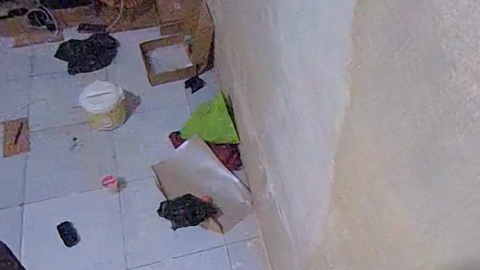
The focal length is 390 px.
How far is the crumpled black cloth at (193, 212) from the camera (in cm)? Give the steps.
Edges: (158, 215), (212, 199)
Physical size ≈ 24.1 cm
Apparent size = √((212 - 158)² + (215 - 199)²) = 56 px
Depth = focal length × physical size / apparent size = 390 × 24.1 / 56 = 167.8 cm
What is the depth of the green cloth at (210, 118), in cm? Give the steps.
Edges: (180, 132), (238, 132)
Physical size ≈ 26.4 cm
Apparent size = 238 - 180 = 58 px
Depth = focal length × physical size / apparent size = 390 × 26.4 / 58 = 177.5 cm
